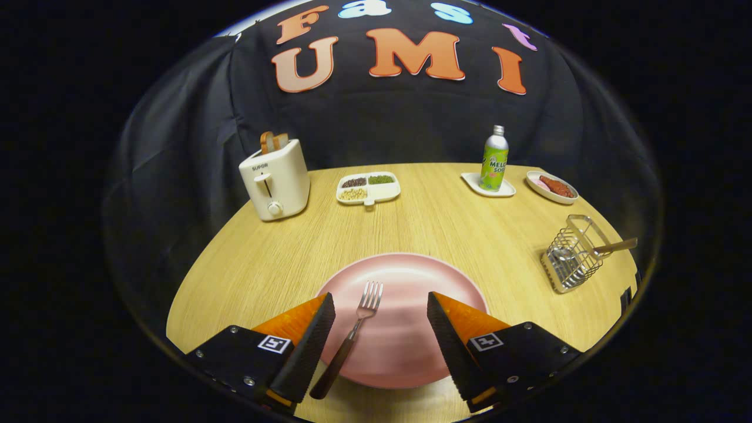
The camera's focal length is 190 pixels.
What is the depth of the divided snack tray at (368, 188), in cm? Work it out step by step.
Physical size ≈ 16.6 cm
Opposite edges: (336, 193), (400, 185)
Size in pixels = √((400 − 336)² + (193 − 185)²) = 64 px
Depth = focal length × physical size ÷ size in pixels = 190 × 16.6 ÷ 64 = 49.3 cm
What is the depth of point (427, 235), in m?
0.340
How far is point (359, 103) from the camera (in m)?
0.588
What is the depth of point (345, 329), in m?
0.190
